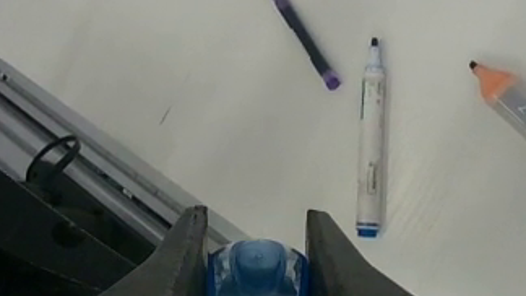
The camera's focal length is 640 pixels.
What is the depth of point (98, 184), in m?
0.553
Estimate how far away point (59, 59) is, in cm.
60.1
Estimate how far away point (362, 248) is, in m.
0.436
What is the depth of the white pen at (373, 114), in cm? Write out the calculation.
Real size: about 13.6 cm
Endpoints: (369, 237), (377, 40)
Apparent size = sqrt((377 - 369)^2 + (237 - 40)^2) = 197 px
Distance = focal length * real size / apparent size = 640 * 13.6 / 197 = 44.2 cm
